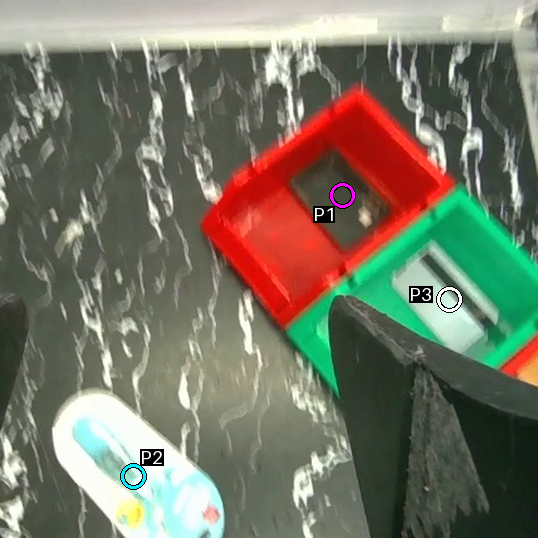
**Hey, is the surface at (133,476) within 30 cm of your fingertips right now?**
no

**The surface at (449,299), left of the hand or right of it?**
right

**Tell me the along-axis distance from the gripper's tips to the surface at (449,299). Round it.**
about 19 cm

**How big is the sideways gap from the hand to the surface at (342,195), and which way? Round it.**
right by 15 cm

